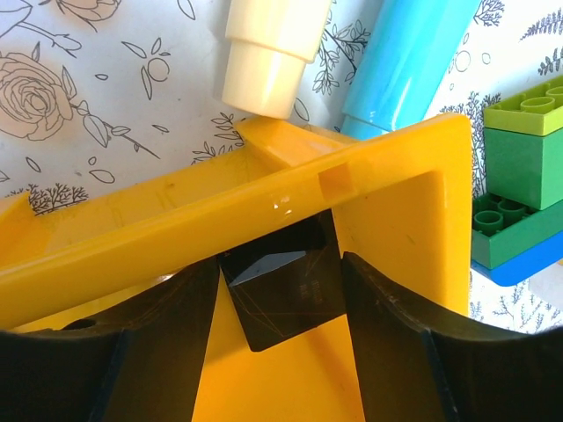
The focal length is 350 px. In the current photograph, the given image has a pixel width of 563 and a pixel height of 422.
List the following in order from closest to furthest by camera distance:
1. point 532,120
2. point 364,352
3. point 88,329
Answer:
point 88,329 < point 364,352 < point 532,120

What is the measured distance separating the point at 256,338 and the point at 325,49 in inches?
5.28

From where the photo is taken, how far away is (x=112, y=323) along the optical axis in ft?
0.240

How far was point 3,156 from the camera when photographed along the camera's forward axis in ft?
0.381

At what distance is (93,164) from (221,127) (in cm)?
4.9

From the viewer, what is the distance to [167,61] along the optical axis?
4.78 inches

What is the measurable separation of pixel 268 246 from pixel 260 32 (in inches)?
3.32

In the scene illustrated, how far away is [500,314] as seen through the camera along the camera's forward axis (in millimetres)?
242

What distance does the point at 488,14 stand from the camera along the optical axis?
0.155 meters

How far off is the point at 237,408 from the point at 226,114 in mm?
126

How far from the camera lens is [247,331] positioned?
0.542 feet

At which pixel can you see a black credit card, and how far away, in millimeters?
(287,304), 166 millimeters

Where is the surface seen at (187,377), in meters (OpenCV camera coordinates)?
(-0.028, 0.049, 0.103)

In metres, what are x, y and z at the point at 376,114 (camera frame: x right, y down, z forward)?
(0.035, -0.037, 0.127)

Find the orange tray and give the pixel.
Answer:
[264, 207]

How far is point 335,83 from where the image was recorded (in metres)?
0.144

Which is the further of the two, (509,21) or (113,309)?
(509,21)

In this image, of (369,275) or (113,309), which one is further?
(369,275)

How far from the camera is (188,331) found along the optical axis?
0.339 ft
